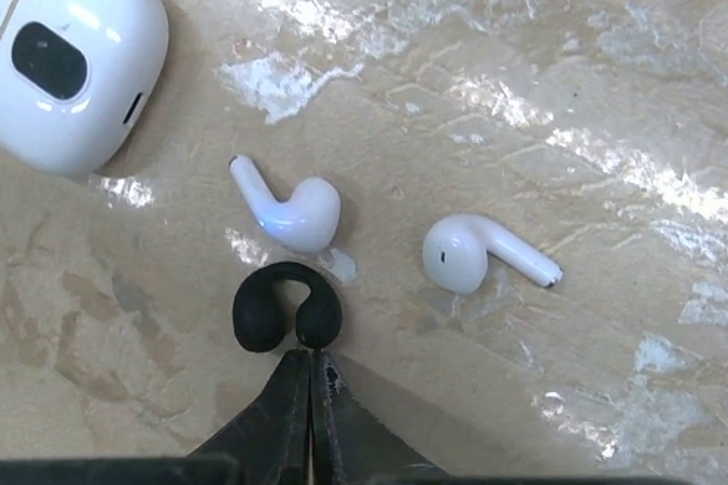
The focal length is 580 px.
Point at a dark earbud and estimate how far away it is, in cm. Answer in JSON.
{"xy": [261, 330], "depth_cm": 14.7}
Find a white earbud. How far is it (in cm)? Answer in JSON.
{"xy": [299, 223], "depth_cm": 13.4}
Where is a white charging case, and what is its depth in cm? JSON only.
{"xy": [61, 53], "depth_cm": 12.8}
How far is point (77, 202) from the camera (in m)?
0.16
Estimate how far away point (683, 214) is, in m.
0.13
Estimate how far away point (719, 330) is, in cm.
13.0
